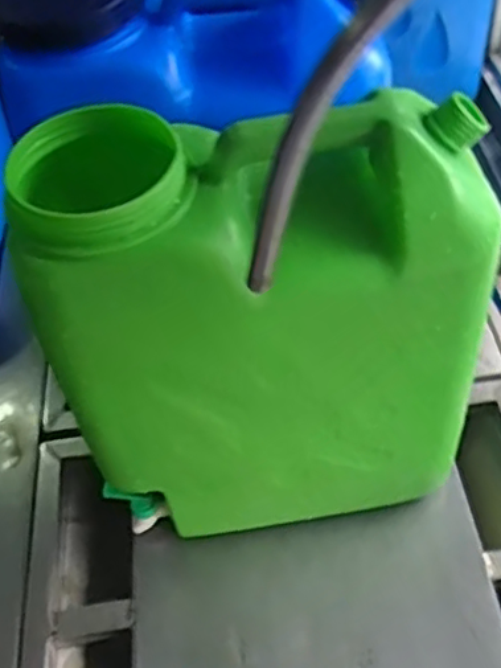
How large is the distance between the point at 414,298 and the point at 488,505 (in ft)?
1.26

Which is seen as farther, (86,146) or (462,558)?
(462,558)

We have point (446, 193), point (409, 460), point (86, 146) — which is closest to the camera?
point (446, 193)

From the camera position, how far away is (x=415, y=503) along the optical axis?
29.80 inches

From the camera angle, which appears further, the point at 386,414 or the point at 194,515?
the point at 194,515

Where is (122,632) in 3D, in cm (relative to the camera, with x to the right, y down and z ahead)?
(-11.6, 27.0, 72.4)

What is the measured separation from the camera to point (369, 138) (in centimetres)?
48.9

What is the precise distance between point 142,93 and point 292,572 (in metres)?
0.45

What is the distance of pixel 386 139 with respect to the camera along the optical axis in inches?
18.95

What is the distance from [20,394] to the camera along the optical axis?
0.91 meters

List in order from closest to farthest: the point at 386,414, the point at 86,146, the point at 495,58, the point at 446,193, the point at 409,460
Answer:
the point at 446,193
the point at 86,146
the point at 386,414
the point at 409,460
the point at 495,58

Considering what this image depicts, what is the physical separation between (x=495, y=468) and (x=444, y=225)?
16.87 inches

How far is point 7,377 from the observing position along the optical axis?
2.999 ft

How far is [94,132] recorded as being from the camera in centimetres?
53.0

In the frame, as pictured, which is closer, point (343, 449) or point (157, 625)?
point (343, 449)

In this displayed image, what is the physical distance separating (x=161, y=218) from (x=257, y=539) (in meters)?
0.38

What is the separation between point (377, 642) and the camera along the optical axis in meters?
0.68

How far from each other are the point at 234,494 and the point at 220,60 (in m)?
0.38

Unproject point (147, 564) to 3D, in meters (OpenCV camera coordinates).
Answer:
(-0.098, 0.218, 0.752)

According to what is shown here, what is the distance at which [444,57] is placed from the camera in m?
1.06

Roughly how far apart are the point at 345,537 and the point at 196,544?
0.14m

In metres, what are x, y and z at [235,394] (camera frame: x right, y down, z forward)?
(-0.011, 0.044, 0.571)

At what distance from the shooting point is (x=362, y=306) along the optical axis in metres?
0.52
